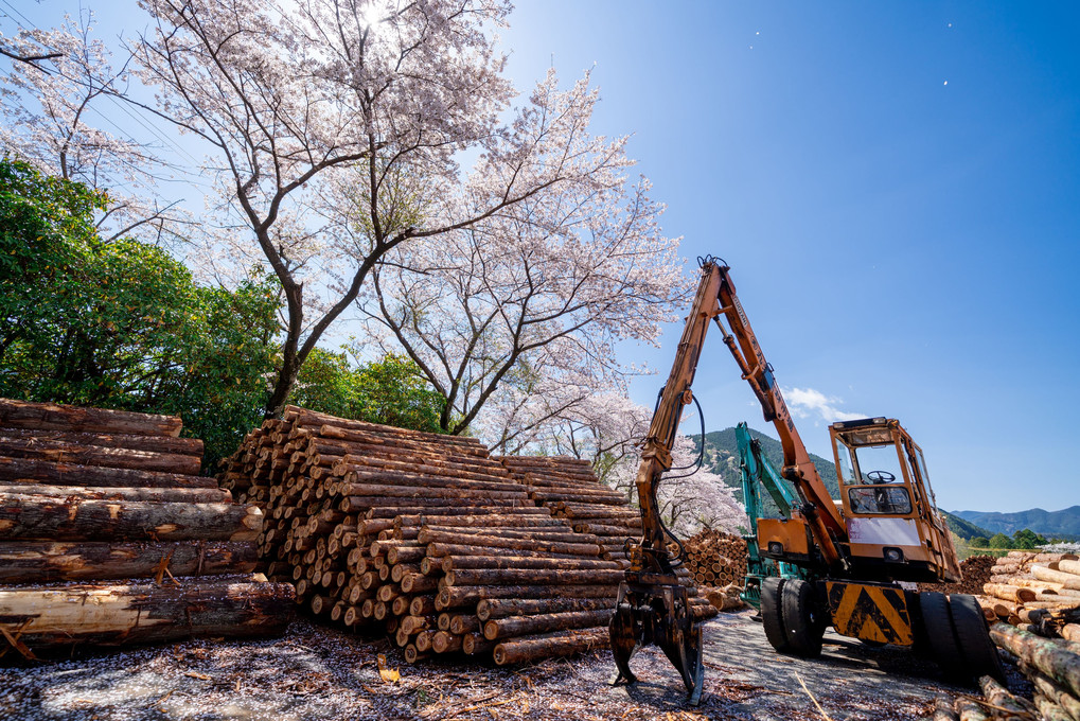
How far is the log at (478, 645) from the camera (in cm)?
516.8
